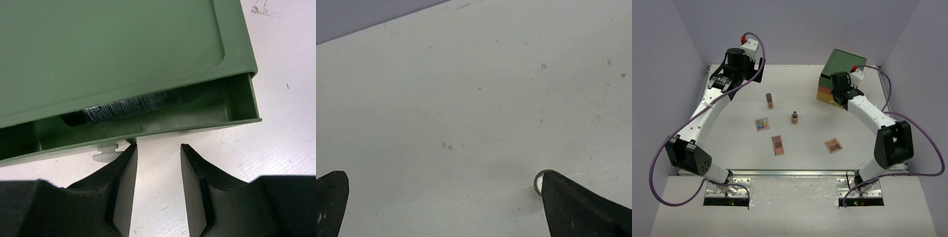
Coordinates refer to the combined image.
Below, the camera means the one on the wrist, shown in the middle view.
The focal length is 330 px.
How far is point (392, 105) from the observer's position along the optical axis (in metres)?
0.51

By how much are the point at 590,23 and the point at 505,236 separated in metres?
0.33

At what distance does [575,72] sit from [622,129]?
0.10m

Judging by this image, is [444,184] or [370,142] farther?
[370,142]

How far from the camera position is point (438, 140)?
47.8 centimetres

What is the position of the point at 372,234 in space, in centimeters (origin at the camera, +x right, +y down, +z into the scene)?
(-14.5, 16.6, 45.0)

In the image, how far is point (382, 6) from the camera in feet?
1.71

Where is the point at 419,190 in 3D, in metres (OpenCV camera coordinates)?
(-0.078, 0.104, 0.459)

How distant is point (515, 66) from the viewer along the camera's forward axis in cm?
49.6

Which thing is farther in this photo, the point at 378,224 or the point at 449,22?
the point at 449,22

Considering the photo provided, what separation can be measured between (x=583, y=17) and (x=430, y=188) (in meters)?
0.34

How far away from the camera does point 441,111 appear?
49.1 centimetres

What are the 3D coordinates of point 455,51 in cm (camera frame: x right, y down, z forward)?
(-2.9, -10.3, 51.8)

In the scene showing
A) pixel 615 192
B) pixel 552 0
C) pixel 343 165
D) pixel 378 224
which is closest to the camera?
pixel 615 192

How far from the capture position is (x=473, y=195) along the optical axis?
0.45 metres

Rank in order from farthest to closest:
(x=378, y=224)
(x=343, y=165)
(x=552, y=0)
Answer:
(x=552, y=0) → (x=343, y=165) → (x=378, y=224)

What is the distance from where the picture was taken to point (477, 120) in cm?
47.9

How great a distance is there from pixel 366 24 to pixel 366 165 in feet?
0.78

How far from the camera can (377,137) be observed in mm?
494

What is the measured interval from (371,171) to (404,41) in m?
0.22

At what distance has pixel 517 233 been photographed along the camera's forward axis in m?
0.42

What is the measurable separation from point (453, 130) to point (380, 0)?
0.756 feet

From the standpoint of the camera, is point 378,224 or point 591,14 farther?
point 591,14
